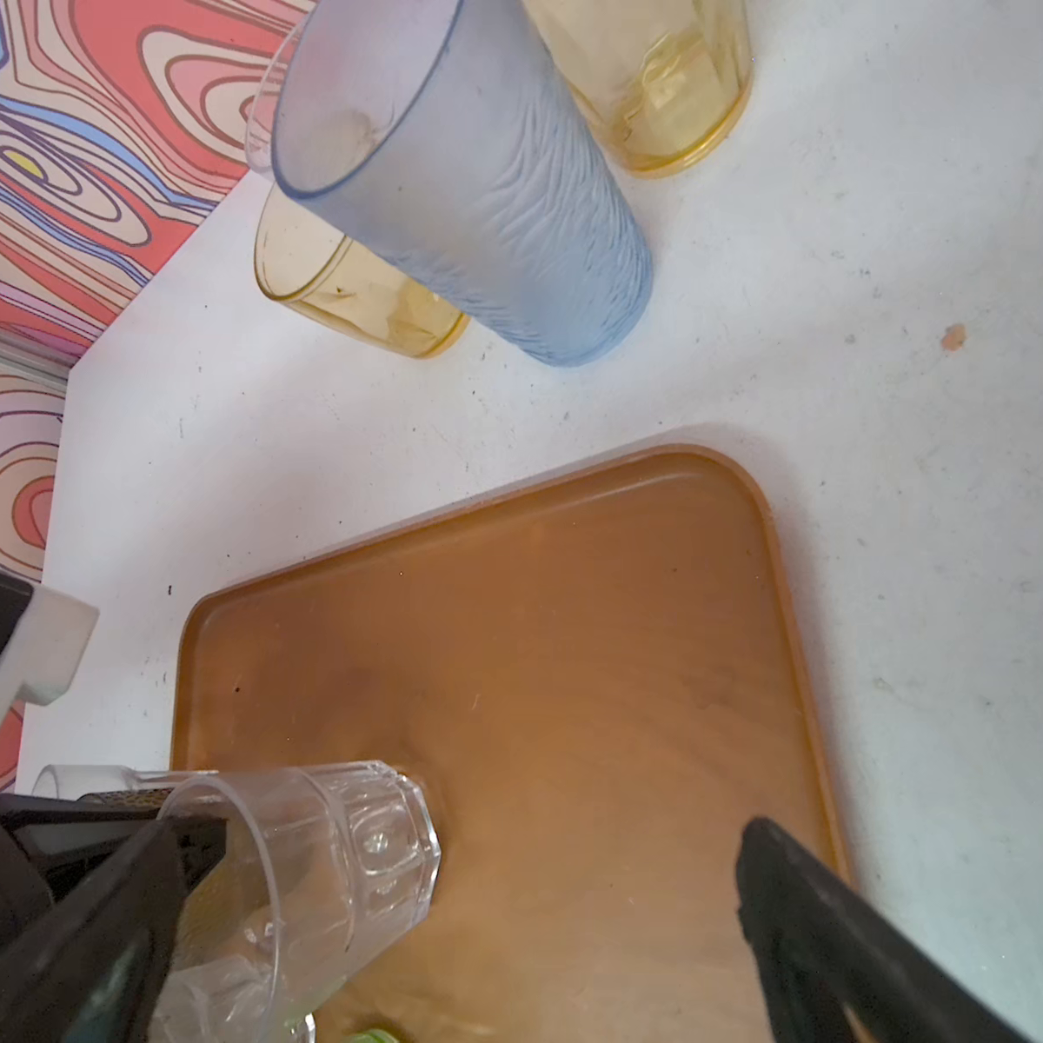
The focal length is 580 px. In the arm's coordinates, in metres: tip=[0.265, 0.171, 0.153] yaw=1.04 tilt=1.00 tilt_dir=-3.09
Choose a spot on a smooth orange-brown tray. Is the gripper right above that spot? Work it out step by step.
Smooth orange-brown tray: pixel (554, 649)
Spot straight below the gripper: (707, 782)
Error right in the image ≈ -0.054 m
Error up in the image ≈ 0.044 m
Image right, in the arm's axes = (cos(yaw), sin(yaw)) = (cos(1.04), sin(1.04)) = (0.506, 0.862)
Image up, in the arm's axes = (-sin(yaw), cos(yaw)) = (-0.862, 0.506)
Move = error right · image right + error up · image up = -0.054 · (0.506, 0.862) + 0.044 · (-0.862, 0.506) = (-0.065, -0.024) m
New position = tip + move = (0.265, 0.171) + (-0.065, -0.024) = (0.200, 0.147) m
Distance to move = √((-0.065)² + (-0.024)²) = 0.069 m
Lined up (within 0.02 m)? 0.069 ≥ 0.02, so no
